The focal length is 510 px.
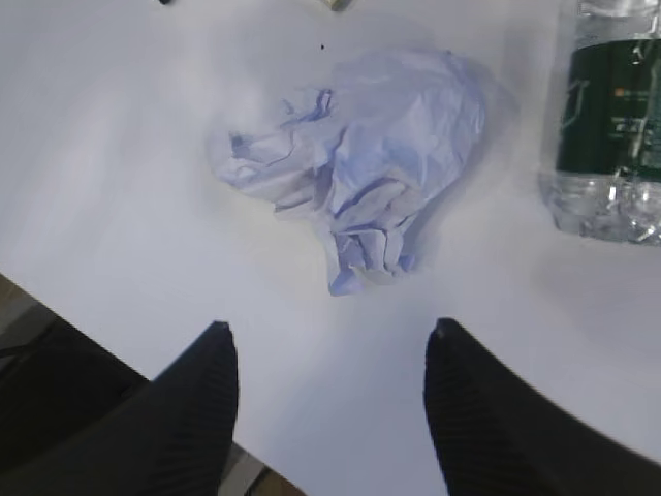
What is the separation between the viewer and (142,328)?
11.63 inches

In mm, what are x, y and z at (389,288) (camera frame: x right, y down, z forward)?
(31, 33, 278)

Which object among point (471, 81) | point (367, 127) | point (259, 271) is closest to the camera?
point (367, 127)

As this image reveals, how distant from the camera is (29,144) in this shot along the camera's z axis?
0.291m

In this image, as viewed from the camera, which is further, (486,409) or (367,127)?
(367,127)

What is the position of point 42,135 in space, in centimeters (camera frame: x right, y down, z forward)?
(-16.4, -5.3, 29.0)

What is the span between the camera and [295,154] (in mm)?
254

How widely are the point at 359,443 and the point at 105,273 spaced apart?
0.175 meters

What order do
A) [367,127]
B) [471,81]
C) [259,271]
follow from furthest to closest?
[259,271] → [471,81] → [367,127]

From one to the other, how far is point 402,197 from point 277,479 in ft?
0.671

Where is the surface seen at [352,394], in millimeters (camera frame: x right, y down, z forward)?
(11, 93, 287)

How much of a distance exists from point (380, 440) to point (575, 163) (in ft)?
0.592

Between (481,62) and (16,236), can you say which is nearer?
(481,62)

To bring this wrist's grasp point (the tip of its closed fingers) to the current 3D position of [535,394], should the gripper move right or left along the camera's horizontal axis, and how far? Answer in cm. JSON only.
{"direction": "right", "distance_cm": 3.5}

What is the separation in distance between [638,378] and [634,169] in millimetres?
129

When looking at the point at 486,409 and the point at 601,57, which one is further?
the point at 601,57

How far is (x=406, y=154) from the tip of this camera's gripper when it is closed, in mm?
109

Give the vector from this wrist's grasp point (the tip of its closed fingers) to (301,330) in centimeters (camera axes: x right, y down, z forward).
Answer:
(-1.7, 3.2, 16.4)

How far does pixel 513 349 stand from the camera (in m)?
0.274

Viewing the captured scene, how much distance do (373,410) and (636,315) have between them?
148 millimetres

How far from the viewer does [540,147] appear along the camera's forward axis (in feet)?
0.859

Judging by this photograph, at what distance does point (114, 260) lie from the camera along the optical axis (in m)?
0.292

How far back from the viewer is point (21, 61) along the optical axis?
0.287 metres

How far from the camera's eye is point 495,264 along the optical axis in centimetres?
27.0

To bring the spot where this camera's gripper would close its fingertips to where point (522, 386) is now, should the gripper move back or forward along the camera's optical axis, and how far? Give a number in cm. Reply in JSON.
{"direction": "back", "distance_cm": 3.4}

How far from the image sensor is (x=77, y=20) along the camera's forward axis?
281 millimetres

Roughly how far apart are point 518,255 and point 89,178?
9.48 inches
